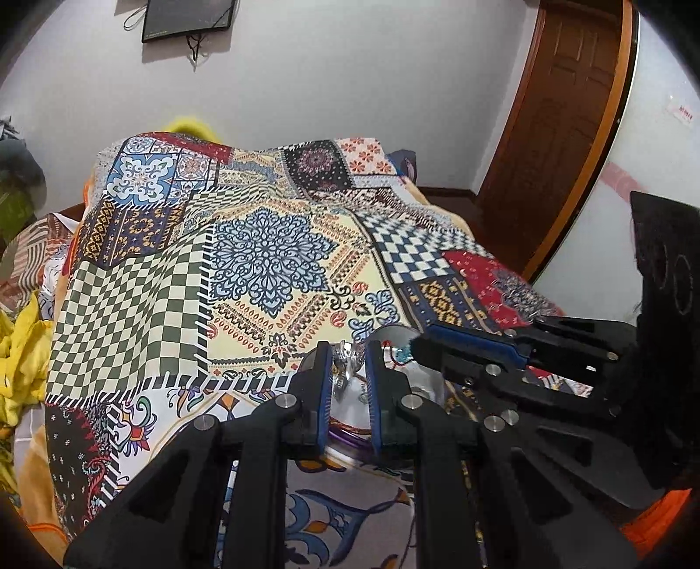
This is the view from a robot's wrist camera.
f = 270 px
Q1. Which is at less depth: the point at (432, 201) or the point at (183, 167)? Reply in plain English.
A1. Of the point at (183, 167) and the point at (432, 201), the one nearer the lens is the point at (183, 167).

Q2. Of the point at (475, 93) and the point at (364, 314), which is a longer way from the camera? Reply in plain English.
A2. Comparing how far the point at (475, 93) and the point at (364, 314) are from the camera, the farther is the point at (475, 93).

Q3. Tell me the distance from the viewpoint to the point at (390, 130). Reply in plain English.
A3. Looking through the camera, the point at (390, 130) is about 1.38 meters away.

